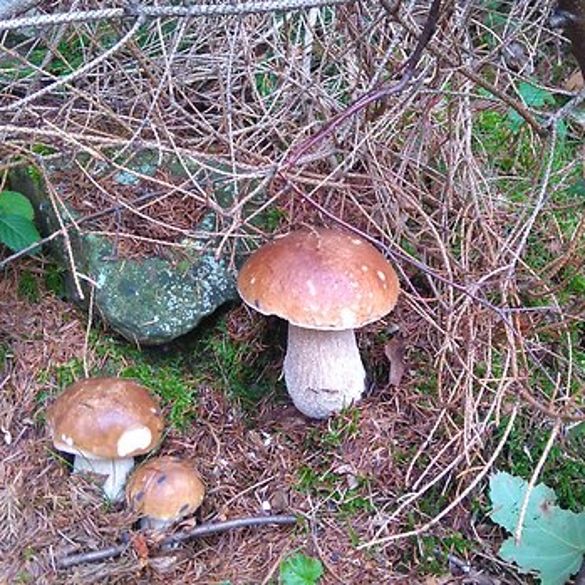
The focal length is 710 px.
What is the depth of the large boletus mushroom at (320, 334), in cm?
48.9
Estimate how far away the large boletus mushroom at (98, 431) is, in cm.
49.7
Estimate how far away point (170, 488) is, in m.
0.482
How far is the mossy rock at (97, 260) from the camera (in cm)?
58.1
